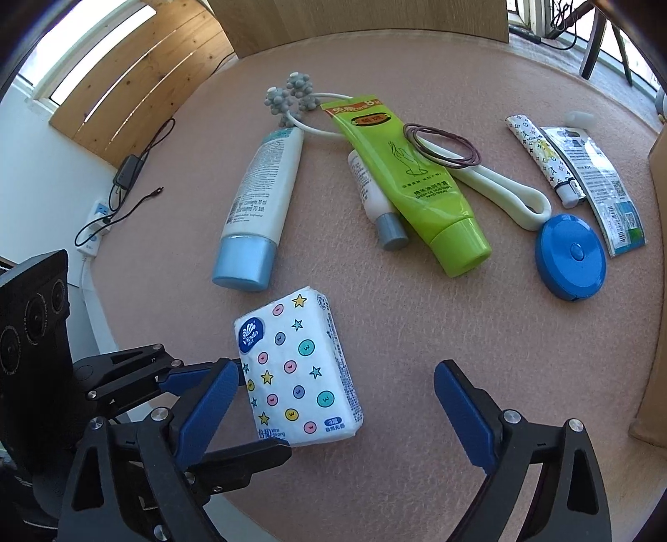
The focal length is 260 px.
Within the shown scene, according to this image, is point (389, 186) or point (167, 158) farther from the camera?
point (167, 158)

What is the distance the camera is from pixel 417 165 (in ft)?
0.425

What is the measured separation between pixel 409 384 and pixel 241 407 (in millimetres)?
108

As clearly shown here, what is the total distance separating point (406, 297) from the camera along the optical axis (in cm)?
13.3

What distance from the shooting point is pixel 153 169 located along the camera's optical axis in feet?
1.064

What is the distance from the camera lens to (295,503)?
4.74 inches

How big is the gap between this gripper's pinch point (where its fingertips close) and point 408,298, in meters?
0.049

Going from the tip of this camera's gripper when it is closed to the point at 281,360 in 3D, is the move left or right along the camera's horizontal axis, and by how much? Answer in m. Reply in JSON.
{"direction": "left", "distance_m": 0.026}

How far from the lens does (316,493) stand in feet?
0.389

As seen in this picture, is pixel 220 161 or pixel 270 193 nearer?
pixel 270 193

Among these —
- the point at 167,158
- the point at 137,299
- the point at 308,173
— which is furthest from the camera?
the point at 167,158

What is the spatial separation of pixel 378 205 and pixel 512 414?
0.118 metres

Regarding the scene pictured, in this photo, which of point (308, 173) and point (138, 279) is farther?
point (138, 279)

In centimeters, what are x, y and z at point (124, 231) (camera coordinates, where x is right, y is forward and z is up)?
(-34.2, 30.5, 9.4)

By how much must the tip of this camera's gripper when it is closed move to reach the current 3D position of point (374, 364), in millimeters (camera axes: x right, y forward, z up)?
(20, 1, -3)

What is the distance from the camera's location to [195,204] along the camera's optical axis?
230 millimetres

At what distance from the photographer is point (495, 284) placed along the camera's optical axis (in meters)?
0.117

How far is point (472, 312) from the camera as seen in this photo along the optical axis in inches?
4.66

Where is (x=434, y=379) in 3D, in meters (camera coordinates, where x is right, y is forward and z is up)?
(0.047, 0.110, -0.042)

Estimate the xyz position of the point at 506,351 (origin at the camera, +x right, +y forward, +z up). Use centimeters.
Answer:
(8.7, 10.7, -3.1)

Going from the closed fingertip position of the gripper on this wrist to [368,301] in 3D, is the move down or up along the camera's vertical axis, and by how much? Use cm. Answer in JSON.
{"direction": "up", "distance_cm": 3.0}

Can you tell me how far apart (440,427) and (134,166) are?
0.588 metres

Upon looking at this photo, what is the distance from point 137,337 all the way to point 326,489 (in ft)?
0.799

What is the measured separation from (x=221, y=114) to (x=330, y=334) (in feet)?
1.175

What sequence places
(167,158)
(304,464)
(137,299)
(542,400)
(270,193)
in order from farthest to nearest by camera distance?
(167,158)
(137,299)
(270,193)
(304,464)
(542,400)

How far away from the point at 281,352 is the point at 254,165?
0.457ft

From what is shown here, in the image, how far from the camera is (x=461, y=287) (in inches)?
4.88
